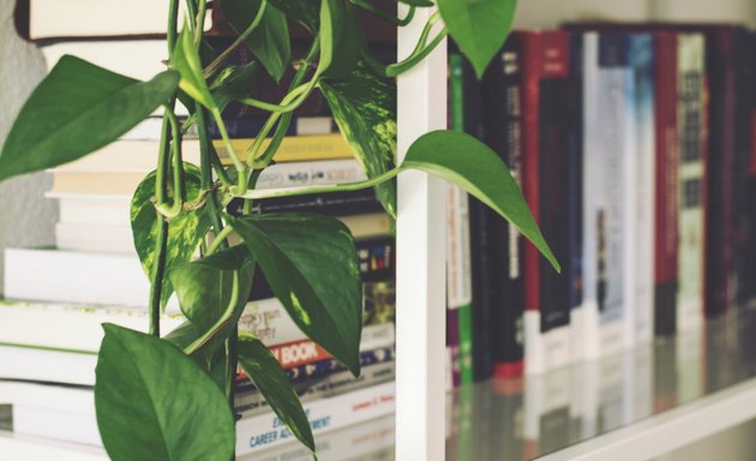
Range to the hardcover book at (546, 195)? 130 centimeters.
Range to the white book spine at (606, 203)? 136 centimeters.
Range to the green book spine at (466, 274)? 124 centimeters.
Range to the red book spine at (666, 184)? 141 centimeters.
Range to the plant stem at (322, 189)? 91 centimeters.
Range to the black book spine at (499, 228)? 126 centimeters.
